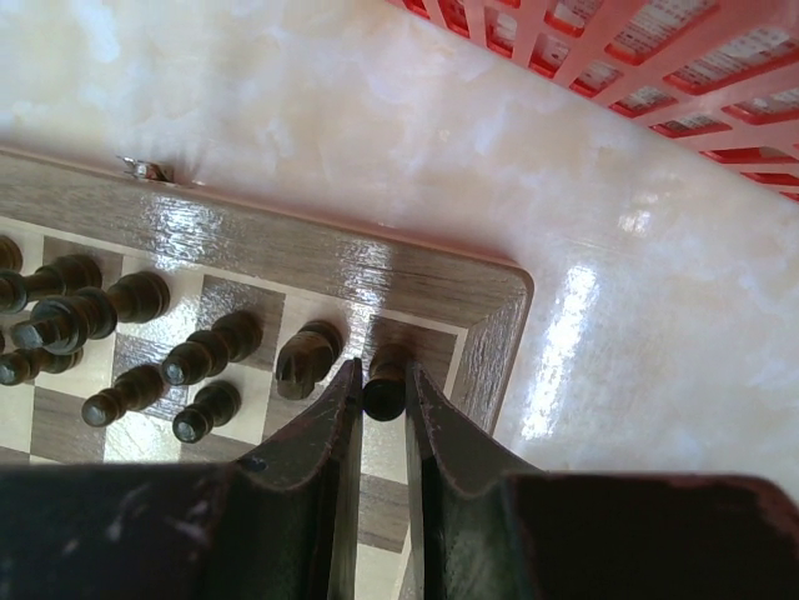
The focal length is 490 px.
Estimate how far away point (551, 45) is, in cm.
13.1
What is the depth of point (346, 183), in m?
0.186
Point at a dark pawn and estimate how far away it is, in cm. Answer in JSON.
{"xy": [217, 403], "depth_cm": 16.9}
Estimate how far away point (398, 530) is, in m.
0.185
